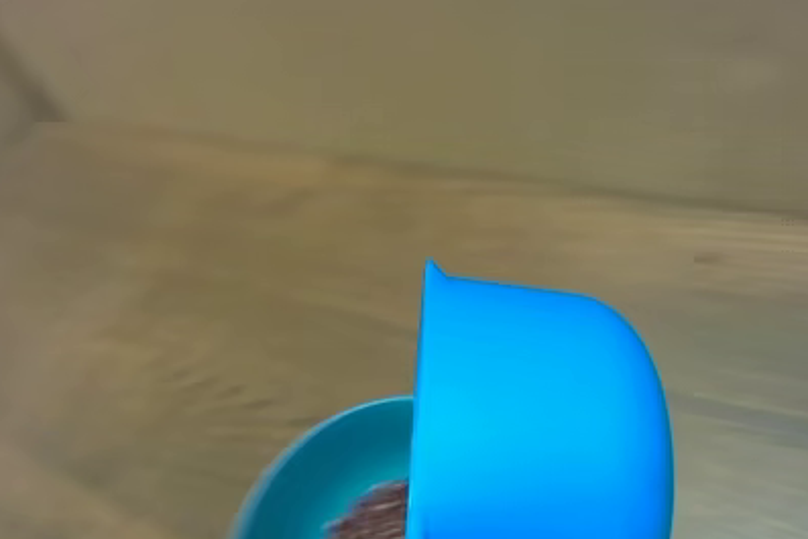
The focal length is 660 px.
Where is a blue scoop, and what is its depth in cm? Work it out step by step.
Pixel: (540, 442)
Endpoints: (412, 465), (672, 483)
Size in the image = sqrt((672 - 412)^2 + (483 - 465)^2) = 261 px
True size: about 4.4 cm
Distance from the camera = focal length * true size / size in the image = 660 * 4.4 / 261 = 11.1 cm
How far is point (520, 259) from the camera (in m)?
0.510
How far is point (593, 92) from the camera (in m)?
0.451
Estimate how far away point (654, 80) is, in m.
0.422
